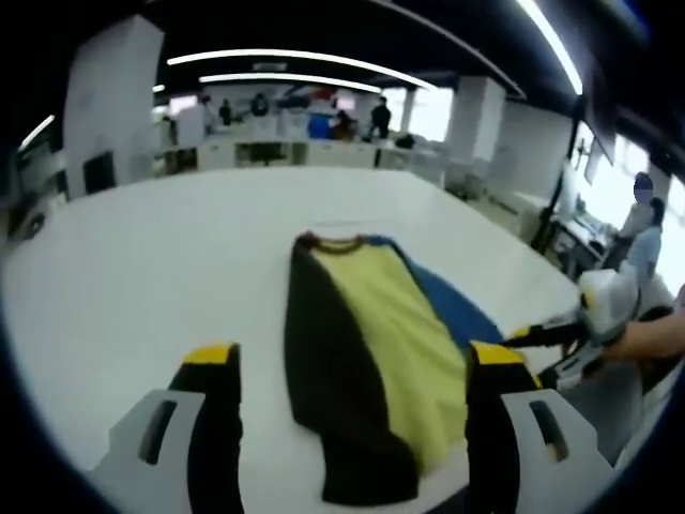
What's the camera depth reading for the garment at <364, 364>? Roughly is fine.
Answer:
9 inches
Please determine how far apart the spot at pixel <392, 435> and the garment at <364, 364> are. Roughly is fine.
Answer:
4 inches
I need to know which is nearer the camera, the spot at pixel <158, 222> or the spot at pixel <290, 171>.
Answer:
The spot at pixel <158, 222>
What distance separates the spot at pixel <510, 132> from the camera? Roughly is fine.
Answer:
146 inches
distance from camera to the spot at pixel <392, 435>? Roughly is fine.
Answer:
7 inches
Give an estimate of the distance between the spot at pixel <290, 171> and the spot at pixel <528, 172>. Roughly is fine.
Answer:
198 inches
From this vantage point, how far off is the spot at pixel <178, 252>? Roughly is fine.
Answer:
15 inches
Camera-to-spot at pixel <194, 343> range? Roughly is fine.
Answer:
9 inches
